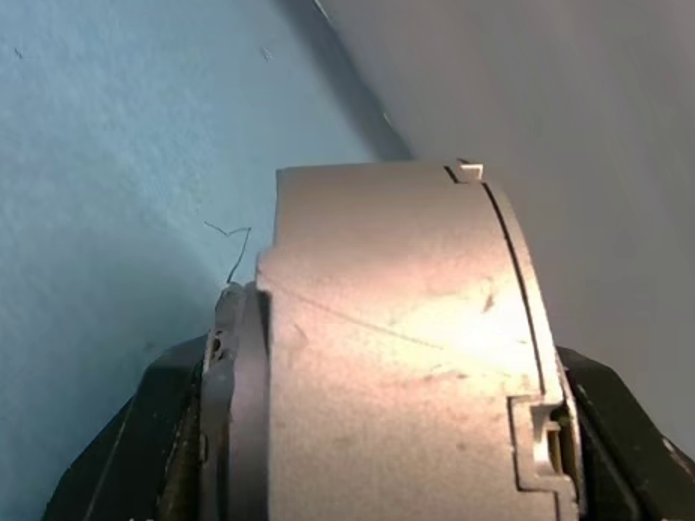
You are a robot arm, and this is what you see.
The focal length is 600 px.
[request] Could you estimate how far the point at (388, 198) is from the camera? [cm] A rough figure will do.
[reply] 8 cm
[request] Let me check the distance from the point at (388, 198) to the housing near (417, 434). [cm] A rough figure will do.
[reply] 3 cm
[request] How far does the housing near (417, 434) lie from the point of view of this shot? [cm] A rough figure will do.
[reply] 6 cm
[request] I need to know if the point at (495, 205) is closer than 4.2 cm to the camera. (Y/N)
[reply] N
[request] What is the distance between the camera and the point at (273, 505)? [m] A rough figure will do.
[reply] 0.06 m
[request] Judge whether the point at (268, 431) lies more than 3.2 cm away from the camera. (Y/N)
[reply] Y
